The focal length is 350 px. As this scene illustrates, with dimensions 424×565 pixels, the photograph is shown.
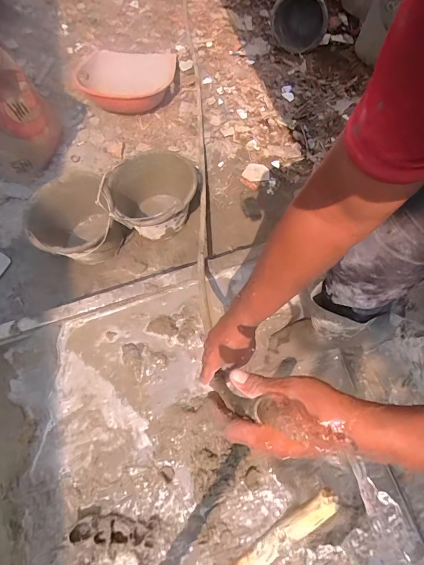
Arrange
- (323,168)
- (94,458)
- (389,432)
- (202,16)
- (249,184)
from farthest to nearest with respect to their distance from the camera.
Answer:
(202,16) > (249,184) > (94,458) > (323,168) > (389,432)

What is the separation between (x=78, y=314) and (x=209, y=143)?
834 mm

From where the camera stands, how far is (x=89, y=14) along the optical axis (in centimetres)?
161.0

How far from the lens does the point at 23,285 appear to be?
4.106 ft

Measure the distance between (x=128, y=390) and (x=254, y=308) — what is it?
671 mm

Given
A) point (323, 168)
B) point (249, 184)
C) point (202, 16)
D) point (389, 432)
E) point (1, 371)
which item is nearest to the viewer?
point (389, 432)

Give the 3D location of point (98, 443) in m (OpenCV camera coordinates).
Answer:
(-0.299, 0.424, 1.013)

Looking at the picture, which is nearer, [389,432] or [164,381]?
[389,432]

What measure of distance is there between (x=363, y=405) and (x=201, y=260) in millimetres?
752

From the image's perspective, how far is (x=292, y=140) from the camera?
1.412m

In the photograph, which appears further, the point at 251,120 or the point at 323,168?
the point at 251,120

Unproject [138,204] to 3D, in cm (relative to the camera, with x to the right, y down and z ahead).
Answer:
(-26.4, -28.8, 127.3)

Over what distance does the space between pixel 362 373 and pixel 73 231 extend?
3.528 feet

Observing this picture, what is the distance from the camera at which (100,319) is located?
1.100m

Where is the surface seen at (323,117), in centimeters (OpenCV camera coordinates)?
(48.7, -72.1, 143.1)

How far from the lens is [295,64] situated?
1.543m

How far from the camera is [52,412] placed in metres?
1.034

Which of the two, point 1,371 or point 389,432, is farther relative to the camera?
point 1,371

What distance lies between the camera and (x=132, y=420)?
1.024 metres

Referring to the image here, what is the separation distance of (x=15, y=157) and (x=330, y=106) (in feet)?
4.202

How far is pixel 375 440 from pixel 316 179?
10.23 inches

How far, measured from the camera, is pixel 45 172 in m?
1.343

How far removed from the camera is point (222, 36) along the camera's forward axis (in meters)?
1.620
